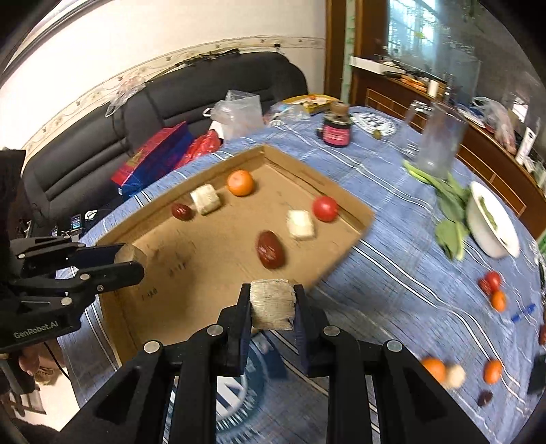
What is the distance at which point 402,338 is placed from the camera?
0.542 ft

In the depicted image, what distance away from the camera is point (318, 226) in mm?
251

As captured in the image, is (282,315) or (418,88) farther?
(418,88)

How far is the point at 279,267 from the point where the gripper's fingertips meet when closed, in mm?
94

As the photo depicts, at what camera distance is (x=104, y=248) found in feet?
0.44

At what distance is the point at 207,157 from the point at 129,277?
0.909 ft

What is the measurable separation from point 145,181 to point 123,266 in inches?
24.32

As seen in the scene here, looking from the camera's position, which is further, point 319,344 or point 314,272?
point 314,272

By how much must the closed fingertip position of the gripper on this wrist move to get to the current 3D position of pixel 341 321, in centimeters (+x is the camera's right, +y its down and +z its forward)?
(6.8, 4.7, 5.4)

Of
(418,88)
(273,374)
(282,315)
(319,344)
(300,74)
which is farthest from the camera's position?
(300,74)

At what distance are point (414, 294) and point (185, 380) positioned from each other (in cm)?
24.0

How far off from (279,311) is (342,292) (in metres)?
0.13

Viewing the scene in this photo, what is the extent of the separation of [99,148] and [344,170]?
1.08 meters

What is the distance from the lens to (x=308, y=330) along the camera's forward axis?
0.08m

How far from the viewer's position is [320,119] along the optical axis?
1.404 ft

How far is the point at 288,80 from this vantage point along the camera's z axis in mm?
987

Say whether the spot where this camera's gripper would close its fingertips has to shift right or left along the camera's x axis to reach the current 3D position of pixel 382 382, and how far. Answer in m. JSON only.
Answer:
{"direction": "right", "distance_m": 0.039}

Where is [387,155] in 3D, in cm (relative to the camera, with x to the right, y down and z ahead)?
(23.8, -16.0, 35.2)

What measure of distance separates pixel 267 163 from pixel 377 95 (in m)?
0.96

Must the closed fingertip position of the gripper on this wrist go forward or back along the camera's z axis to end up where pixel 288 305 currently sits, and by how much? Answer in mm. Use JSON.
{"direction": "back", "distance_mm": 28}

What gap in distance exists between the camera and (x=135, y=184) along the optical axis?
582 millimetres

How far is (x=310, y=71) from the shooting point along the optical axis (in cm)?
110.9

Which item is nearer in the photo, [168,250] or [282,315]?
[282,315]

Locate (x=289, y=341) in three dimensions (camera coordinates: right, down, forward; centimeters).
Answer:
(1.8, 9.8, 17.8)

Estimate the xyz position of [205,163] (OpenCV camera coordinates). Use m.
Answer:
(-0.111, -0.126, 0.337)

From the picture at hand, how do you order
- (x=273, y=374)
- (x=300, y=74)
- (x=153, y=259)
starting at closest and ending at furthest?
(x=273, y=374) → (x=153, y=259) → (x=300, y=74)

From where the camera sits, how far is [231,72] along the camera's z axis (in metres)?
0.85
